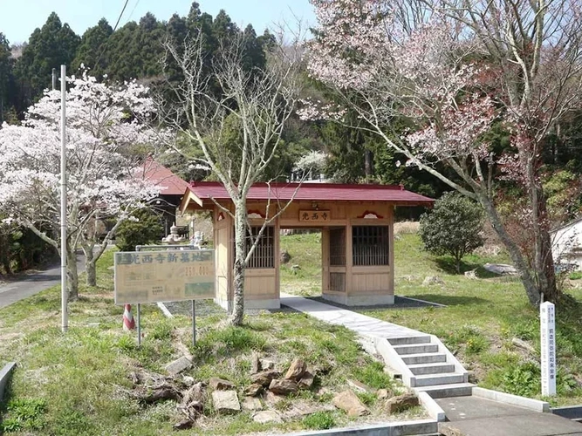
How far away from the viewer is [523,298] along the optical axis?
15164mm

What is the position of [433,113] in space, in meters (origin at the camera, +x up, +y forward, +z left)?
(2.42, 12.83, -3.30)

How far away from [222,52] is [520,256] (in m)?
8.11

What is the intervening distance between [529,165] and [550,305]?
380 centimetres

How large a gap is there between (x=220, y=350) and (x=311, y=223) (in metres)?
5.73

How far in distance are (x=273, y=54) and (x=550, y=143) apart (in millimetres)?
20636

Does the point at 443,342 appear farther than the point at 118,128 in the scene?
No

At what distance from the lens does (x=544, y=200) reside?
11945 mm

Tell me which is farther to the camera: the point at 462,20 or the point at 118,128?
the point at 118,128

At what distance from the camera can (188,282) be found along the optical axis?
30.3 ft

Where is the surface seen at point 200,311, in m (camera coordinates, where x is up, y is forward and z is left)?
(-2.17, 12.77, 2.10)

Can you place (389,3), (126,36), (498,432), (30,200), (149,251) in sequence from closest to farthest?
(498,432) → (149,251) → (389,3) → (30,200) → (126,36)

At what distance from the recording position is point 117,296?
8656 mm

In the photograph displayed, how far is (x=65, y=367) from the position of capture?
25.7 ft

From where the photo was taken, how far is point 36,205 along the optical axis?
16734 millimetres

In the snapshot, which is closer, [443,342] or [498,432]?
[498,432]

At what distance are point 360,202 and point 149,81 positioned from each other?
19.5 m

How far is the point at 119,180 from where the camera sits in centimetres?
1875

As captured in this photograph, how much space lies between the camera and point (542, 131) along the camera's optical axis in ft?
36.8

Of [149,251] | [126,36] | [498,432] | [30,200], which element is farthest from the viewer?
[126,36]

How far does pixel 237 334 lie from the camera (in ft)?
29.8

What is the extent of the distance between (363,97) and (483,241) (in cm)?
1297

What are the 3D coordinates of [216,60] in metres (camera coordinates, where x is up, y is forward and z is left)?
(4.50, 15.77, 2.12)
